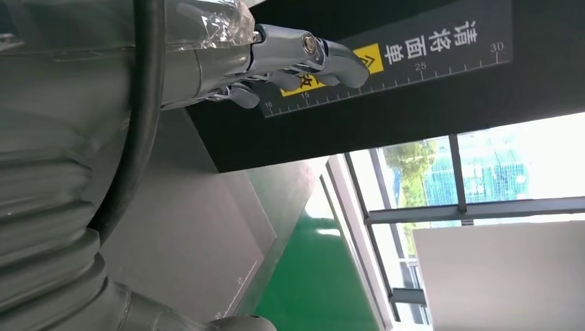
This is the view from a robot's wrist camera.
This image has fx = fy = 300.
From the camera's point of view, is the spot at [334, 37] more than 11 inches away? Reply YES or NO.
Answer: NO
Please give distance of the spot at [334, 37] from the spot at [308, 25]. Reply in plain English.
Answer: Roughly 0.9 inches.
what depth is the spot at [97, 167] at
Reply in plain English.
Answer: 8.2 inches or so.
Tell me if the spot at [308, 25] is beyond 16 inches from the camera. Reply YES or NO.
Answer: NO
